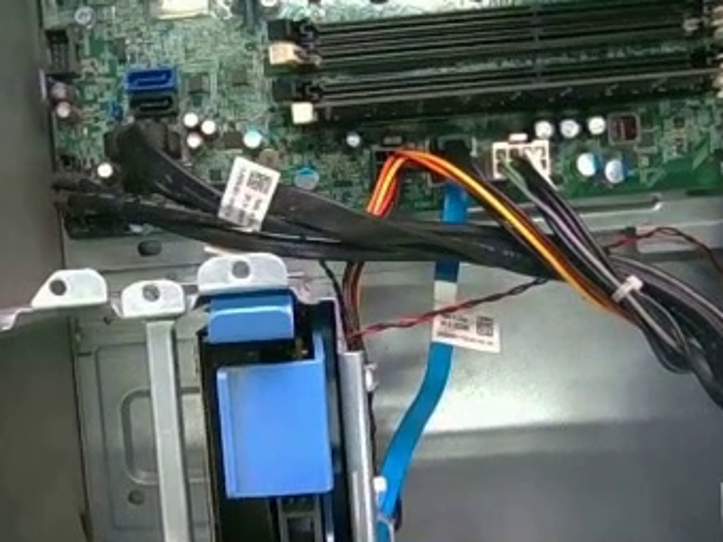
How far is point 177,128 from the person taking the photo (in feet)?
0.978

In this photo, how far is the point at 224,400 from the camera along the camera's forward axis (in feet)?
0.531

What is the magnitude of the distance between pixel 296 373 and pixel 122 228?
15.7 cm

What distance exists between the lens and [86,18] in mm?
296

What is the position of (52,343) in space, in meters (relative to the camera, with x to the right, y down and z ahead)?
(-0.109, 0.025, 0.288)

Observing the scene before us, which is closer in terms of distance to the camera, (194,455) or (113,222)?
(194,455)

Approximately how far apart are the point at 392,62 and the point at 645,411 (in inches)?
6.38

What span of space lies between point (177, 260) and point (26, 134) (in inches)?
2.81

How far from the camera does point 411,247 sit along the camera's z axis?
0.251 m

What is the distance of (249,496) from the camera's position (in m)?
0.165

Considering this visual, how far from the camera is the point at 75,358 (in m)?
0.311

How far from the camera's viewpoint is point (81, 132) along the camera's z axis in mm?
297

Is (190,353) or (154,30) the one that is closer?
(190,353)

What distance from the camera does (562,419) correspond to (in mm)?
329

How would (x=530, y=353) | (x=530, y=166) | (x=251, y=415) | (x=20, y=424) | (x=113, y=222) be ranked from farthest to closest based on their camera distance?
1. (x=530, y=353)
2. (x=113, y=222)
3. (x=530, y=166)
4. (x=20, y=424)
5. (x=251, y=415)

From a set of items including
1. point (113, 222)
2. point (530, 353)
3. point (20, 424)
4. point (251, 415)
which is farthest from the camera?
point (530, 353)

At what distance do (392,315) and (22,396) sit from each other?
5.28 inches

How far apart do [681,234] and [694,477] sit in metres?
0.094

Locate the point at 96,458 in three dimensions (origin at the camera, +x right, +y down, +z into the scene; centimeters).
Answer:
(-10.1, 7.1, 31.1)

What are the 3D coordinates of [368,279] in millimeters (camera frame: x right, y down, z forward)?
(2, 3, 312)

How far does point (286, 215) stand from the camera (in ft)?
0.778

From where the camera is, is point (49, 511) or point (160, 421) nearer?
point (160, 421)

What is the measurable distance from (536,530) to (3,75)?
25.2 centimetres
